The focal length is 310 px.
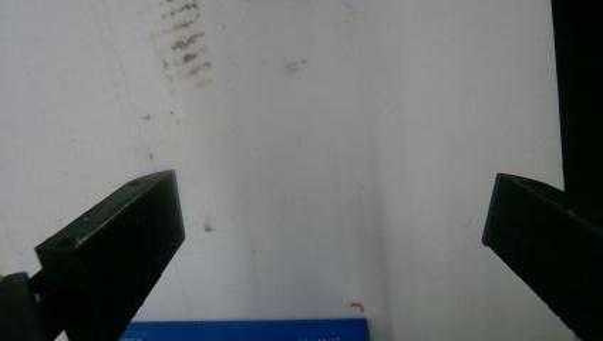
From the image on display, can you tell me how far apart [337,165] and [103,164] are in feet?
0.669

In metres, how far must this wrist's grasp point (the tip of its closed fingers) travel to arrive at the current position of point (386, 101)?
0.123

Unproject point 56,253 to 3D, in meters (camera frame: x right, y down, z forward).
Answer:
(-0.045, 0.015, 0.056)

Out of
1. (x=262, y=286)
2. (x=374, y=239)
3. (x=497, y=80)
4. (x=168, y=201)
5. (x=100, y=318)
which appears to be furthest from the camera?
(x=262, y=286)

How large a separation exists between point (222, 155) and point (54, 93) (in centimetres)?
16.3

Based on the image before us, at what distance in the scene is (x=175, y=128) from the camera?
0.812 ft

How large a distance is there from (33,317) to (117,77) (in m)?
0.246

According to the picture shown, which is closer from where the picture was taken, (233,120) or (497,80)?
(497,80)

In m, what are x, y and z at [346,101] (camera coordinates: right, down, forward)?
(0.031, -0.049, 0.217)

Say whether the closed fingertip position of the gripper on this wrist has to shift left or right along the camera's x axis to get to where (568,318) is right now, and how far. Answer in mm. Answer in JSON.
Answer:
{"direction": "right", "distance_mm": 47}

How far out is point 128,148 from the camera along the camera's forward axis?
0.260m

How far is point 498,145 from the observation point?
203 mm

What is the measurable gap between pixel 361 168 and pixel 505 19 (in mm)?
128

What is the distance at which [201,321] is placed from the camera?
10.82 inches

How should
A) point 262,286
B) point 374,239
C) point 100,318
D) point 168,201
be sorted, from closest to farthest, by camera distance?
1. point 100,318
2. point 168,201
3. point 374,239
4. point 262,286

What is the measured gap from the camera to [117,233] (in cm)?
6.7

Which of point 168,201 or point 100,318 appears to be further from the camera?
point 168,201

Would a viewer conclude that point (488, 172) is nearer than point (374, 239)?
Yes

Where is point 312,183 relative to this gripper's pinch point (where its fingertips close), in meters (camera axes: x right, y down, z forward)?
(-0.002, 0.002, 0.119)

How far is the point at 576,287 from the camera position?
0.207 ft

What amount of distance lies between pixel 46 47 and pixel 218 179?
0.186m

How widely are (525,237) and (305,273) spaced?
0.192 metres

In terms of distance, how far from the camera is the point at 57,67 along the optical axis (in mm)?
260

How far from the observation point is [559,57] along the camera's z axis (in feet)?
0.616

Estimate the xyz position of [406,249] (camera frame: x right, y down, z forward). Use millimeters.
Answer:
(77, 58, 227)

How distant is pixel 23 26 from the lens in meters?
0.259

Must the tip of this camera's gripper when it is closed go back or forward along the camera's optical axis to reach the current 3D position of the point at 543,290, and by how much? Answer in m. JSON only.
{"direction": "back", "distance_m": 0.042}
